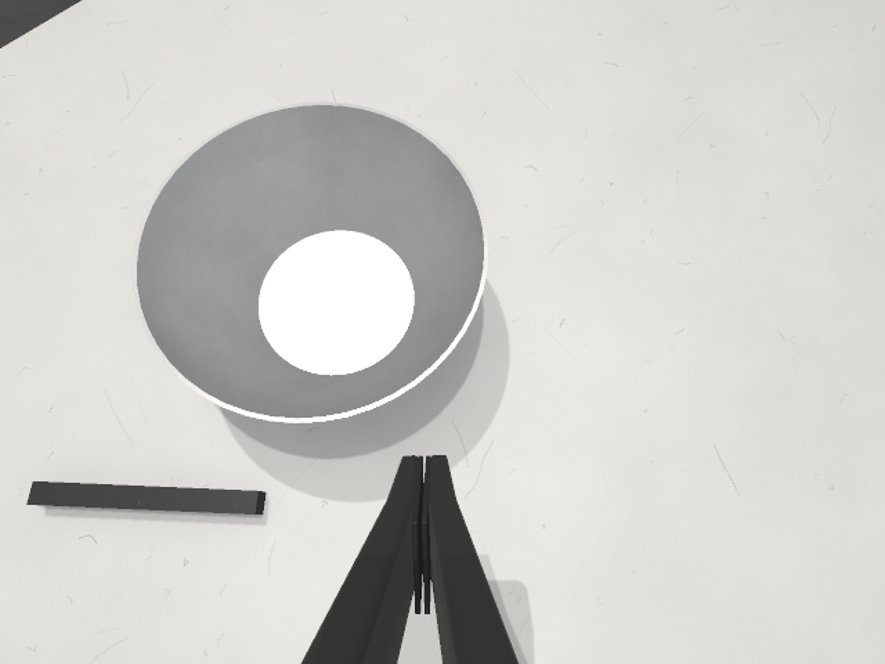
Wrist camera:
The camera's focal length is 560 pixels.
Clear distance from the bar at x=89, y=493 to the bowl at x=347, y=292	3.8 cm
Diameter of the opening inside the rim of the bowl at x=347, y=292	11.5 cm
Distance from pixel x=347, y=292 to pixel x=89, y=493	12.2 cm
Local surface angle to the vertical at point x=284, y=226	36°
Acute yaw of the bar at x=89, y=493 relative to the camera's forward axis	89°
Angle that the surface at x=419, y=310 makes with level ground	53°
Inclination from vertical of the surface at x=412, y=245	35°
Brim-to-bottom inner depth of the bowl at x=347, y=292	4.8 cm
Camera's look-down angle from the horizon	72°
